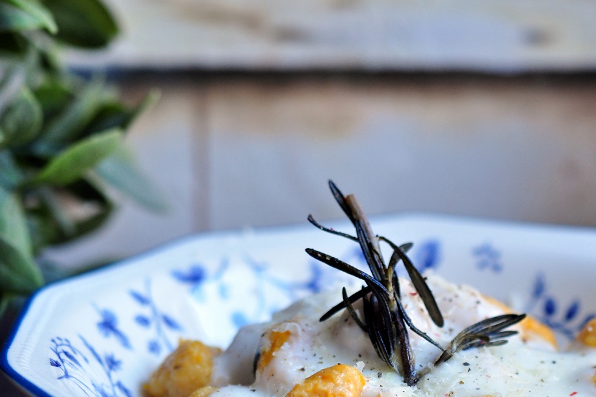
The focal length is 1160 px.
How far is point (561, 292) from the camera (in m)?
0.423
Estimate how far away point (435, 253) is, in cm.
44.7
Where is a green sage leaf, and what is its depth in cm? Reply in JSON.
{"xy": [78, 158], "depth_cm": 38.3}
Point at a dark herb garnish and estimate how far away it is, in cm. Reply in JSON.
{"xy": [388, 298], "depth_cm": 31.9}
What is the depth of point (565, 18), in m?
0.550
